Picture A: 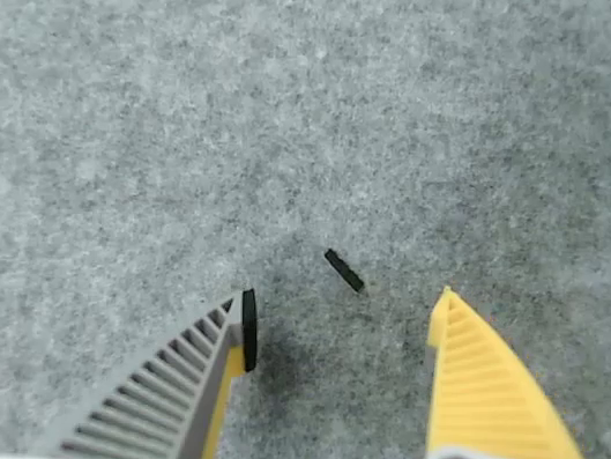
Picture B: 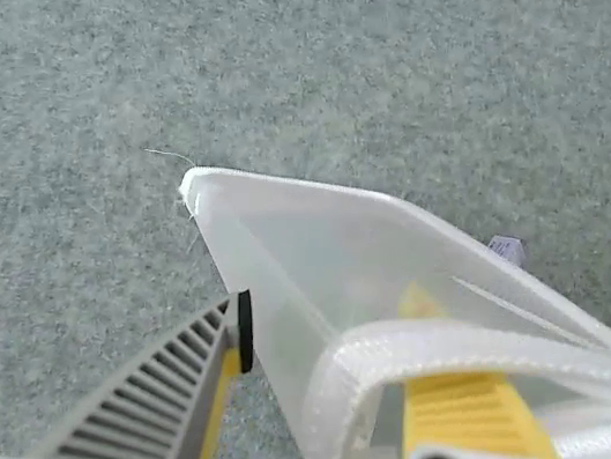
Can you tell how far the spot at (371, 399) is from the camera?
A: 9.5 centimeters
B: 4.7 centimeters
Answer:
A: 9.5 centimeters
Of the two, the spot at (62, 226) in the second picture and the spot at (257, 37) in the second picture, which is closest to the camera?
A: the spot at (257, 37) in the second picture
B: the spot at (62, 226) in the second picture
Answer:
B: the spot at (62, 226) in the second picture
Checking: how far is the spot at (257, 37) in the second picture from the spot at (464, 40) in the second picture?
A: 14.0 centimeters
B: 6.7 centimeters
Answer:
A: 14.0 centimeters
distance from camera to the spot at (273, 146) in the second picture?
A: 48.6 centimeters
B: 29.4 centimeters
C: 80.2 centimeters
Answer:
B: 29.4 centimeters
